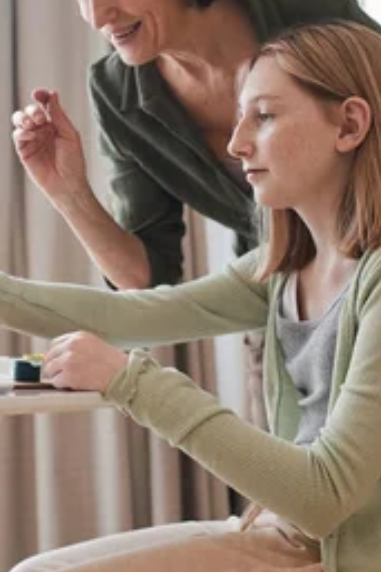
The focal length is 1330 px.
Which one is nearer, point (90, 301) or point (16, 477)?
point (90, 301)

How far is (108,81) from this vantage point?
80.2 inches

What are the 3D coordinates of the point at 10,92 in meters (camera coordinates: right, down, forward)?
(-0.37, -0.40, 2.71)

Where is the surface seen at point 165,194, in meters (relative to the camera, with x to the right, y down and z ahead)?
(-0.04, -0.14, 2.07)

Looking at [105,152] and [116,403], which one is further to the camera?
[105,152]

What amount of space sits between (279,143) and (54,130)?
16.6 inches

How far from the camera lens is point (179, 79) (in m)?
1.99

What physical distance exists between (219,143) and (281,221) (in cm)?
49

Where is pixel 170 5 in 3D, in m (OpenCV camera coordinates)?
(-0.03, -0.38, 1.80)

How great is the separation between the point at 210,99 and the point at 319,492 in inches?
34.1

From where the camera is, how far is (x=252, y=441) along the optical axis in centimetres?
125

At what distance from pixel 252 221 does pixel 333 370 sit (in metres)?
0.57

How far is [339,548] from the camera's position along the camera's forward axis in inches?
52.1

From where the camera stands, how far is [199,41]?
6.16ft

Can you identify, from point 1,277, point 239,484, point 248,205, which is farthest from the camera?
point 248,205

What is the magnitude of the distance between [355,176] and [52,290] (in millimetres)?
393

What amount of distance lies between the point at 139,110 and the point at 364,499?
35.1 inches

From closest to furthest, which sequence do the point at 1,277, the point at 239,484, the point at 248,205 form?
the point at 239,484
the point at 1,277
the point at 248,205

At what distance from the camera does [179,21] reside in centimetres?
183

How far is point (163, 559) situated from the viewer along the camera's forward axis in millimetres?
1299

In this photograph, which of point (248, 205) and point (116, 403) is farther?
point (248, 205)

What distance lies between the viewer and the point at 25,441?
8.80ft

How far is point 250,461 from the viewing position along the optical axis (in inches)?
48.9
